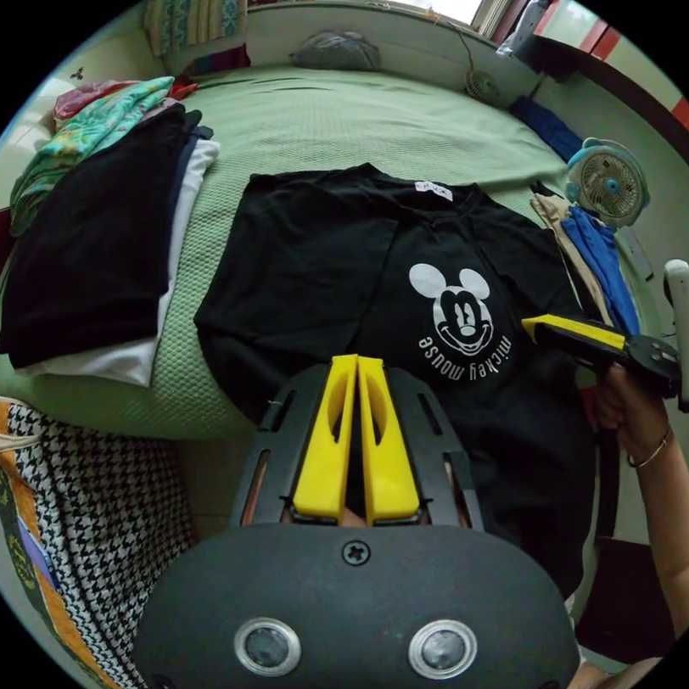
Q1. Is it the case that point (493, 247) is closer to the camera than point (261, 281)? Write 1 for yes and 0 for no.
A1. 0

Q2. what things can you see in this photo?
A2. there's a black mickey mouse shirt, piles of clothes, a green-covered bed, small fans, a houndstooth cloth, a person's arm and two black grippers with yellow tips.

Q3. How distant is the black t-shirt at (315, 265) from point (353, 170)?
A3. That's roughly 183 mm.

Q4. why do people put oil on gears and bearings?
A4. oil cuts down friction between the moving parts, so they run smoother and wear out more slowly.

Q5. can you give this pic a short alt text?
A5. yellow-tipped grippers over a black mickey mouse shirt

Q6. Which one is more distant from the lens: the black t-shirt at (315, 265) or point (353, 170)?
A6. It's point (353, 170).

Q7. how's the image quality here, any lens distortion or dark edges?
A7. it's fairly clear but has strong fisheye distortion, with the corners blacked out by the round lens view.

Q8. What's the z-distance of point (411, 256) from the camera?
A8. 288 mm.

